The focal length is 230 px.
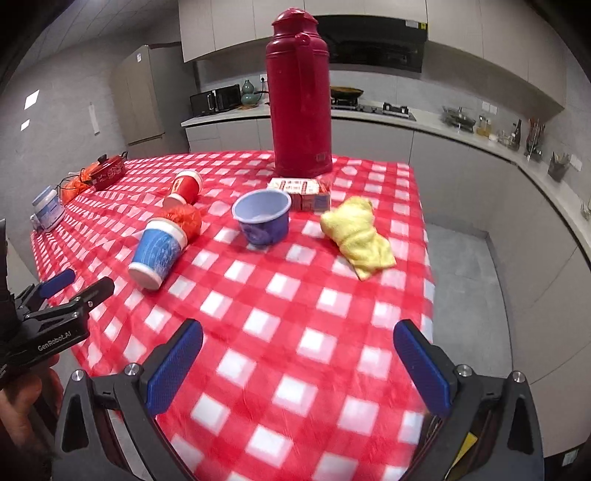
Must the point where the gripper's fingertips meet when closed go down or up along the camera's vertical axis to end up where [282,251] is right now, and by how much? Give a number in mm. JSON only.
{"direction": "up", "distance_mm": 42}

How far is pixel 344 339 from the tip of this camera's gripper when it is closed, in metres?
0.111

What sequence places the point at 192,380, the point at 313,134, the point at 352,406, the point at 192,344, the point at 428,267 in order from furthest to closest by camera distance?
the point at 313,134 → the point at 428,267 → the point at 192,380 → the point at 352,406 → the point at 192,344

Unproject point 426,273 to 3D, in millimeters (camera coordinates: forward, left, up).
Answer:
(270, -173, -24)

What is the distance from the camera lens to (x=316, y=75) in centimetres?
30.8

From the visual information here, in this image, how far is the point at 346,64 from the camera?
4.698ft

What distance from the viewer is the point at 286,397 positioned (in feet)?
0.583

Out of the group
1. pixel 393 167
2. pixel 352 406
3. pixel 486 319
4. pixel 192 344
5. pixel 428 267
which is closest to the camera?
pixel 192 344

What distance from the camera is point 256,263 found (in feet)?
0.985

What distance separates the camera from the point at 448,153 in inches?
48.24

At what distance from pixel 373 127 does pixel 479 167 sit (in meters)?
0.858

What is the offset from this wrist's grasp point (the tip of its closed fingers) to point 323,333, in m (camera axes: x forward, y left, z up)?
(0.094, -0.025, -0.044)

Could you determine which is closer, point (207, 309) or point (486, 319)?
point (207, 309)

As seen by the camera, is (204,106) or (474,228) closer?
(474,228)

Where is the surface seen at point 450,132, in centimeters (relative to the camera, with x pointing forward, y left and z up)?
(114.0, -106.6, 85.8)

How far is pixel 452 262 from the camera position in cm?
138.5

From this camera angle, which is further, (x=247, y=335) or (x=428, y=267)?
(x=428, y=267)

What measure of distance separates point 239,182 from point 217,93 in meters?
1.917

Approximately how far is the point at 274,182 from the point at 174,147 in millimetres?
2202

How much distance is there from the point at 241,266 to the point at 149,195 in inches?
15.42

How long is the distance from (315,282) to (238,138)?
1.909 meters

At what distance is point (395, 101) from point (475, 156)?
2.874 feet

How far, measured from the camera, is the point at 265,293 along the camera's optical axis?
264 millimetres

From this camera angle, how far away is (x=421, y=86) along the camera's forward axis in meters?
1.325

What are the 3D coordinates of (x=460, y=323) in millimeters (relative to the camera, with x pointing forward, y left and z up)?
(1055, -974, -408)

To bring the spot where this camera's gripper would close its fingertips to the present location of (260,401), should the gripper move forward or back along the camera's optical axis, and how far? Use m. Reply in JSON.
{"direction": "forward", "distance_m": 0.047}

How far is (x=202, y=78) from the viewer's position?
6.128ft
